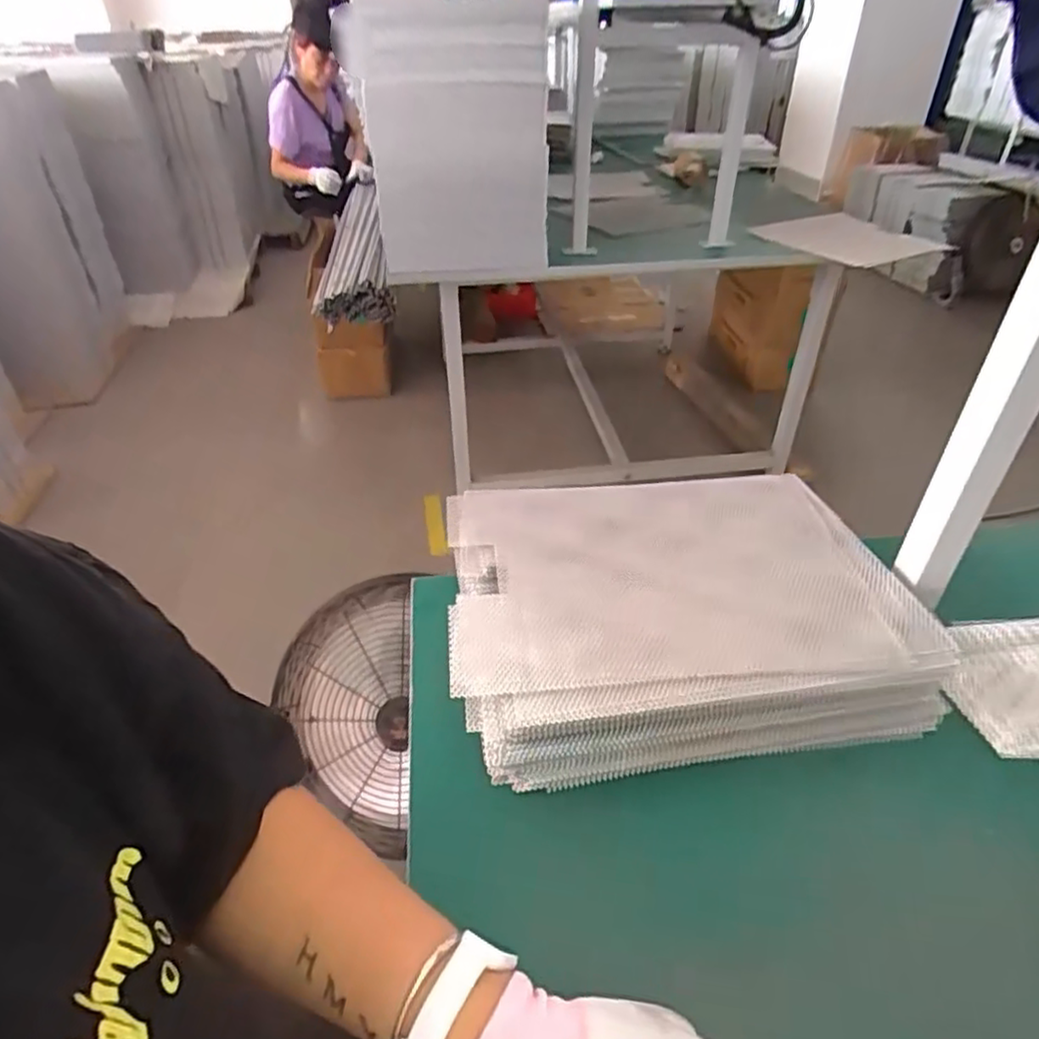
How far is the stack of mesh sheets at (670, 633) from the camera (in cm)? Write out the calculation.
Endpoints: (448, 672), (954, 646)
Real size ~ 44.8 cm
Apparent size = sqrt((954 - 448)**2 + (672 - 646)**2) = 507 px
Focal length ~ 660 px
Distance = focal length * real size / apparent size = 660 * 44.8 / 507 = 58.3 cm
